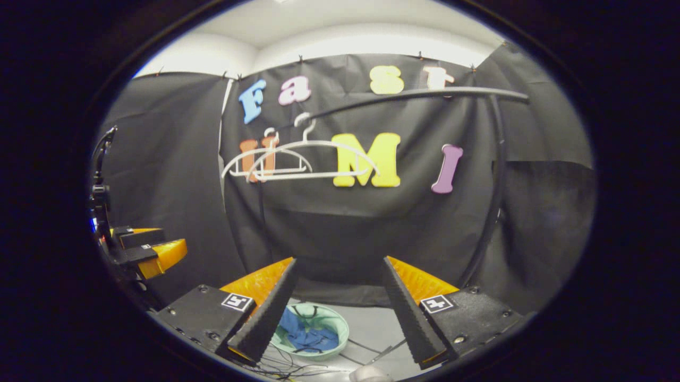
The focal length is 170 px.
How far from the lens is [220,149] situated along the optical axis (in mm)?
973

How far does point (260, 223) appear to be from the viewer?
41.56 inches

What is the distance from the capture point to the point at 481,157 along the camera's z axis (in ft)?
2.248

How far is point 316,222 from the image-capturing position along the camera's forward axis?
0.966 metres

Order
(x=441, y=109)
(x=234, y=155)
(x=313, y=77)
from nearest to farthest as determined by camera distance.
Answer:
(x=441, y=109), (x=313, y=77), (x=234, y=155)

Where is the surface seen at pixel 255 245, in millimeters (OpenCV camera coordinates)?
(-630, 419, 1083)

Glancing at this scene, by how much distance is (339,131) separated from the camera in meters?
0.846

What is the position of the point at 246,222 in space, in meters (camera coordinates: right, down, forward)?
(-0.676, 0.218, 1.063)

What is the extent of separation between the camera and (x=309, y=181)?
36.79 inches

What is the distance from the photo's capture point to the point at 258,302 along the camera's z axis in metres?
0.071

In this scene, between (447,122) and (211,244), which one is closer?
(447,122)

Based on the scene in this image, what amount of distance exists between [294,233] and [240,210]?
1.490 ft

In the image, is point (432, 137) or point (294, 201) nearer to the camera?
point (432, 137)

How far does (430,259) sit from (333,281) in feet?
2.311

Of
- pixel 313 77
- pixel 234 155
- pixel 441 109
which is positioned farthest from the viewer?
pixel 234 155

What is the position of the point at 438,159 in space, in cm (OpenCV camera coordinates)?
(49.9, -21.0, 75.7)

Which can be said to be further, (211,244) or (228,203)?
(228,203)

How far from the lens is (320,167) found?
0.900 metres

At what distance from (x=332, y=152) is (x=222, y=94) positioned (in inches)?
39.12

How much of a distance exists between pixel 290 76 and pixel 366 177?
3.046 feet

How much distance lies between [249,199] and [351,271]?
2.931ft

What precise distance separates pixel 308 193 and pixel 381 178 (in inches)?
16.17

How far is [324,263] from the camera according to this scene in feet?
3.385
